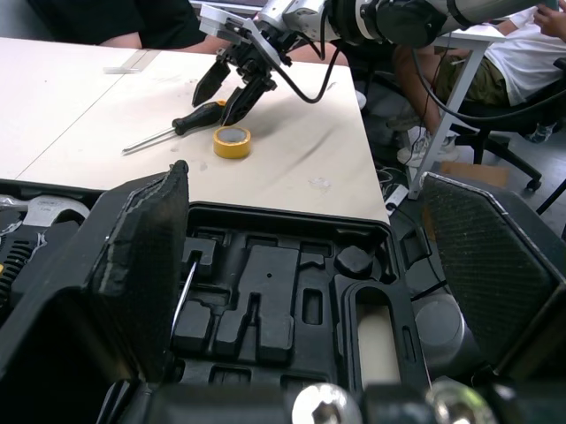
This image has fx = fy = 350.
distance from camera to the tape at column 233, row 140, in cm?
40.7 centimeters

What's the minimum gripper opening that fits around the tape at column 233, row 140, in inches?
1.6 inches

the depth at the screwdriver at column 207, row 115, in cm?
44.7 centimeters

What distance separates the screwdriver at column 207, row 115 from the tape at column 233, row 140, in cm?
6.9 centimeters

